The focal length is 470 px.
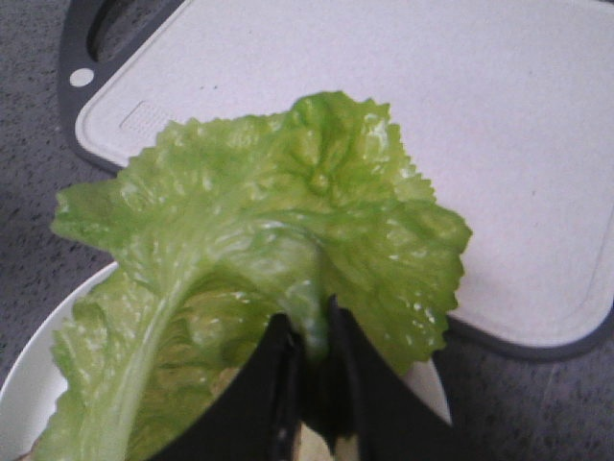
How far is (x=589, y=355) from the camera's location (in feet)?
0.675

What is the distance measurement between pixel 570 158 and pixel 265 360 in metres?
0.222

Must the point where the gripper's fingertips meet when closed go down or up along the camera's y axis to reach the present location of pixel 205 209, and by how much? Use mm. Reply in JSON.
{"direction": "up", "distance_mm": 35}

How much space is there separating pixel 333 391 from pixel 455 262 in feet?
0.246

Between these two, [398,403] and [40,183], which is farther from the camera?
[40,183]

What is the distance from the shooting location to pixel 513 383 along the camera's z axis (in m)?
0.203

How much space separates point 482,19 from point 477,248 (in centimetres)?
16.2

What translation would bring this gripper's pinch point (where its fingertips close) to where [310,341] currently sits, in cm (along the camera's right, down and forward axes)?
(-0.2, -0.7, -1.9)

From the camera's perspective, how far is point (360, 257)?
0.134 metres

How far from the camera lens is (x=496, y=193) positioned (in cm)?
24.1

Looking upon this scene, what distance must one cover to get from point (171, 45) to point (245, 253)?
0.239 m

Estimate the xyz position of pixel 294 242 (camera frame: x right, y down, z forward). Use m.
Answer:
(-0.003, 0.006, 0.121)

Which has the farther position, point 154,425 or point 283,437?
point 154,425

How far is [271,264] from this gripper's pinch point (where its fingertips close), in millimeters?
24

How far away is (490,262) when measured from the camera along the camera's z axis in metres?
0.223

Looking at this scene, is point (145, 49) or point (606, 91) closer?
point (606, 91)

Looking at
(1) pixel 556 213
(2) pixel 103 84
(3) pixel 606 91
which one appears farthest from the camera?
(2) pixel 103 84

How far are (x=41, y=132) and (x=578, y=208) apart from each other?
1.010 ft

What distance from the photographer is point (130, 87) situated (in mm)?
300

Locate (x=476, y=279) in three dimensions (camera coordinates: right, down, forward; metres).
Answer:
(0.080, 0.028, 0.220)

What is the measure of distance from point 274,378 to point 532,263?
18.0 centimetres

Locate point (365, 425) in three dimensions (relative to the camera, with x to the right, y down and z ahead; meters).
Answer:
(0.009, 0.029, 0.067)

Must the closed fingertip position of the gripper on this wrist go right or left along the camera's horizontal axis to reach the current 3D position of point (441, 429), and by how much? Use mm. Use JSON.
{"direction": "right", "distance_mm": 16}

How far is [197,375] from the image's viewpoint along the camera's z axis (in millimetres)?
129

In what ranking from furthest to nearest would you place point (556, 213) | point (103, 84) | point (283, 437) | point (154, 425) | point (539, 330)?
point (103, 84) > point (556, 213) > point (539, 330) > point (154, 425) > point (283, 437)

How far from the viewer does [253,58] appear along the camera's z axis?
0.304 m

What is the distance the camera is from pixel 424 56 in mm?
291
